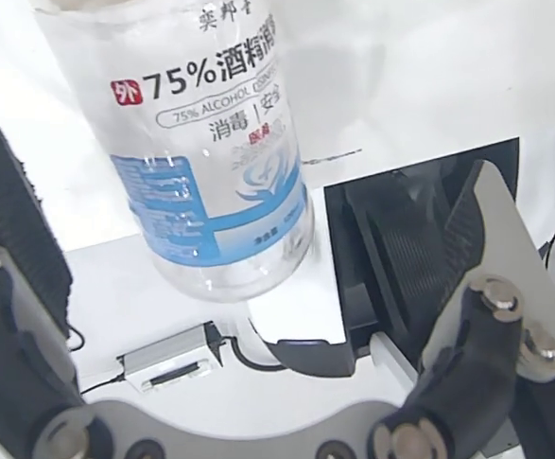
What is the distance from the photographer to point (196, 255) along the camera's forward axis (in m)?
0.152

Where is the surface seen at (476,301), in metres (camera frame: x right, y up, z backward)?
(0.038, -0.013, -0.093)

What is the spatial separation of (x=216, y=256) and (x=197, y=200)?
2.5 cm

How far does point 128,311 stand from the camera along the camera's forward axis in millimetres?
1162

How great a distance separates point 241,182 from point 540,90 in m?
0.186

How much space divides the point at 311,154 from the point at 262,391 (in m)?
1.449

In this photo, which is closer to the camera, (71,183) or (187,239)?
(187,239)

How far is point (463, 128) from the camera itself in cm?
23.5

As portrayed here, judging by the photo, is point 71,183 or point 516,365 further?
point 71,183

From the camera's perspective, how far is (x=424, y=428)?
69mm

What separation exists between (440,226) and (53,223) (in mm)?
691

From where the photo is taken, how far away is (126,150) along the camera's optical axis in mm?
123

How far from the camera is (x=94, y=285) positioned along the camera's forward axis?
1071mm

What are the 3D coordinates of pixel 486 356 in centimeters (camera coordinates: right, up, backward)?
(3.6, -2.1, -8.4)

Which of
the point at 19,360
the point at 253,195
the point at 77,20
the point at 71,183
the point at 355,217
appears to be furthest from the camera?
the point at 355,217

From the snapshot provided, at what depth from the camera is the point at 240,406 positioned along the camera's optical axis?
5.177ft

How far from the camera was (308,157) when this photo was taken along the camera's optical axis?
219 mm

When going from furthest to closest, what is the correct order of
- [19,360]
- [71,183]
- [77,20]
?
1. [71,183]
2. [77,20]
3. [19,360]

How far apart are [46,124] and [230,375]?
136.9 cm

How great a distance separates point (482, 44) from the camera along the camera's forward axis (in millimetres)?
203

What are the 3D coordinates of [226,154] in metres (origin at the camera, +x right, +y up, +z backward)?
(-0.014, 0.021, -0.127)

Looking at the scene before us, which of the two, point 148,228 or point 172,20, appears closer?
point 172,20

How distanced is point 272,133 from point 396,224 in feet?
2.229
